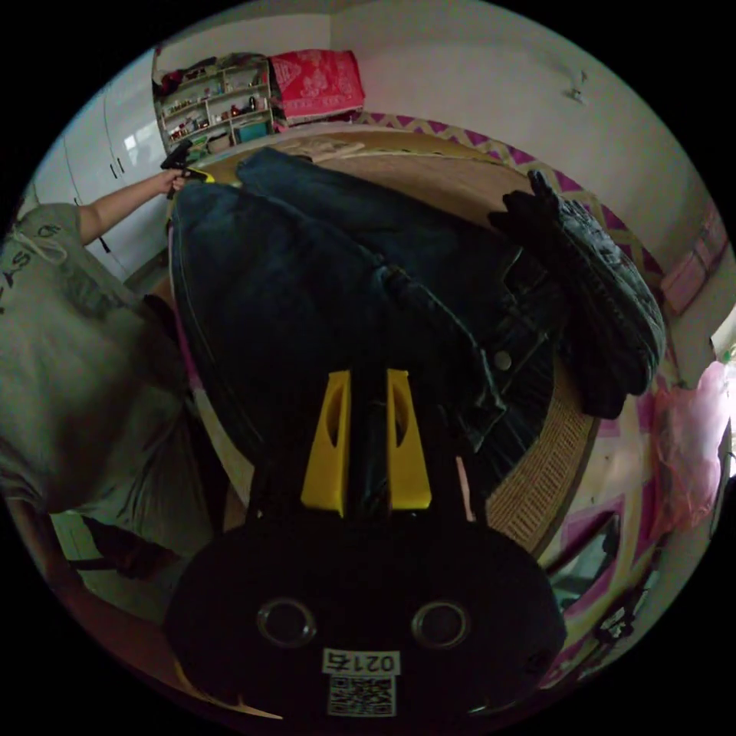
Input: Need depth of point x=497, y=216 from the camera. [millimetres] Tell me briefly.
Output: Point x=497, y=216 sits 365 millimetres from the camera.
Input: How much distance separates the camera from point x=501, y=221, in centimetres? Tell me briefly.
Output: In camera coordinates, point x=501, y=221 has a depth of 36.0 centimetres.
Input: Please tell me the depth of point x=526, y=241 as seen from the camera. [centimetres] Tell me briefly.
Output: In this image, the depth of point x=526, y=241 is roughly 30.9 centimetres.
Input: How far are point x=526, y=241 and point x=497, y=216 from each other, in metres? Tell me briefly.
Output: As the crow flies, point x=526, y=241 to point x=497, y=216 is 0.113 metres.
